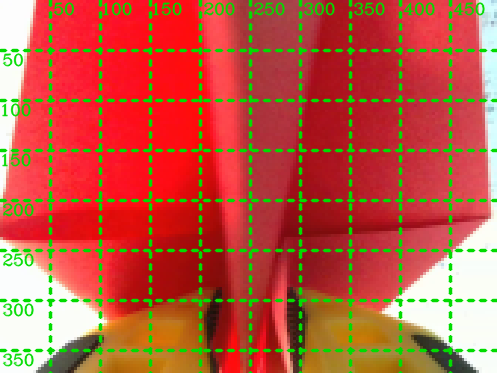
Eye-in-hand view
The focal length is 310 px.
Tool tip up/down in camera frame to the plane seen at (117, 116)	up
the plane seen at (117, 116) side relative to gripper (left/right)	left
